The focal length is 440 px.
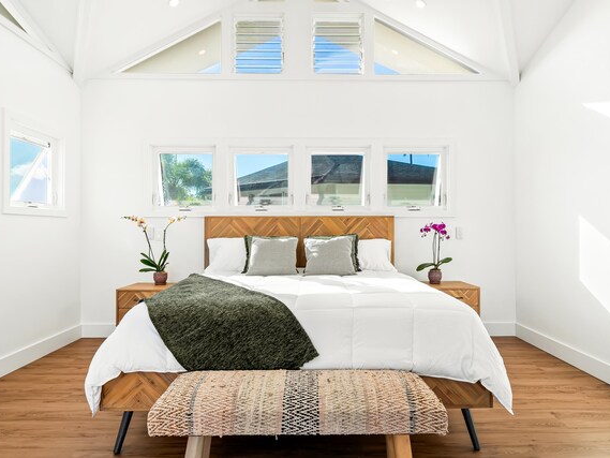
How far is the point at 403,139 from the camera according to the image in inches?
182

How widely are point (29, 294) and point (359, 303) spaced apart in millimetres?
2980

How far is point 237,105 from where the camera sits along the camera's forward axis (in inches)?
182

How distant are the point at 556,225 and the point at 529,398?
5.58 ft

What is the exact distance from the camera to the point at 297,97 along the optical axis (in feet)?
15.2

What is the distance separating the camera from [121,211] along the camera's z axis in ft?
15.2

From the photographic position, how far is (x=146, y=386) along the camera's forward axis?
2.20 m

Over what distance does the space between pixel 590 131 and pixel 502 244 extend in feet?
5.05

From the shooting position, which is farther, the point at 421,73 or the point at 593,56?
the point at 421,73

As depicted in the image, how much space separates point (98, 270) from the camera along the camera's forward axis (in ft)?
15.1

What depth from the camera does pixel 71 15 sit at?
398 centimetres

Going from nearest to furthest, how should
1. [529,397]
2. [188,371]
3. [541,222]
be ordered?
[188,371]
[529,397]
[541,222]

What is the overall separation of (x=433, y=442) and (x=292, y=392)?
97 cm

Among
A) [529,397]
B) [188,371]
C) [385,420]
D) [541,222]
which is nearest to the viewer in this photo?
[385,420]

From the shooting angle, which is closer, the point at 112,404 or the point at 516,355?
the point at 112,404

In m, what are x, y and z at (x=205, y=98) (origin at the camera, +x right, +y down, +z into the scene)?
(-1.04, -1.36, 4.62)

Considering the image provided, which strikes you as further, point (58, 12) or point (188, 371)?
point (58, 12)

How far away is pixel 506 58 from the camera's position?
14.4 feet

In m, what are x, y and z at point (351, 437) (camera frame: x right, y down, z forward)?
(0.25, 1.13, 2.40)

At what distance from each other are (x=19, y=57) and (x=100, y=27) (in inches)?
33.5

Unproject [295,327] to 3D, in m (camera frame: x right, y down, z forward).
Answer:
(-0.05, 0.50, 2.25)

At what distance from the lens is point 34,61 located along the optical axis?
385cm

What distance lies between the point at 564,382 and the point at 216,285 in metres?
2.57
